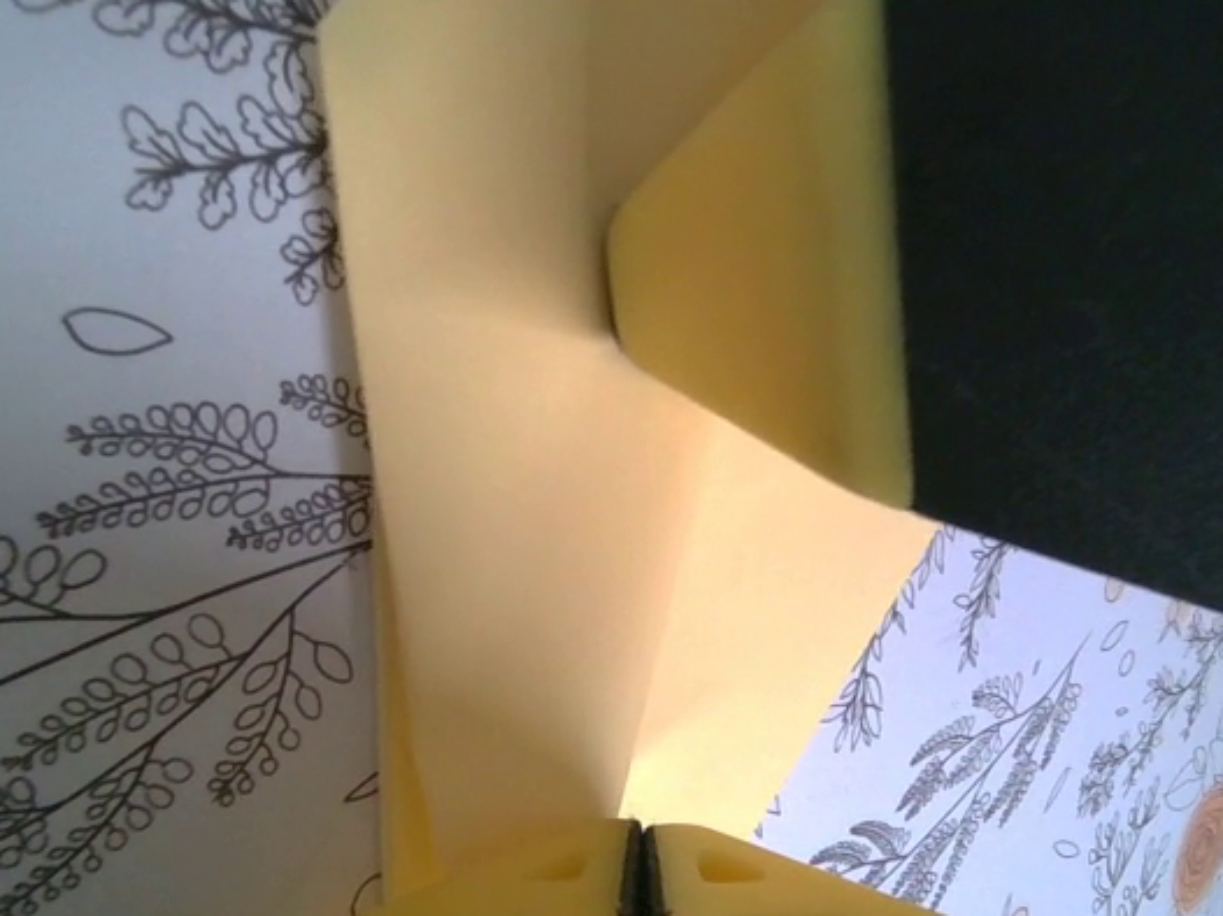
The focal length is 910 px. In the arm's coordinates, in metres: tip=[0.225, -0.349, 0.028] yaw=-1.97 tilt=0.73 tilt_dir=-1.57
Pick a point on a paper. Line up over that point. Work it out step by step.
Paper: pixel (505, 556)
Going straight down, the gripper lands at: (577, 820)
Offset right in the picture ≈ -0.009 m
Offset up in the picture ≈ 0.032 m
Picture right, in the arm's axes = (cos(yaw), sin(yaw)) = (cos(-1.97), sin(-1.97)) = (-0.389, -0.921)
Picture up, in the arm's axes = (-sin(yaw), cos(yaw)) = (0.921, -0.389)
Move = offset right × picture right + offset up × picture up = -0.009 × (-0.389, -0.921) + 0.032 × (0.921, -0.389) = (0.033, -0.004) m
New position = tip + move = (0.225, -0.349) + (0.033, -0.004) = (0.258, -0.353) m
Distance to move = √(0.033² + (-0.004)²) = 0.033 m
Lined up before the move (within 0.02 m)? 0.033 ≥ 0.02, so no
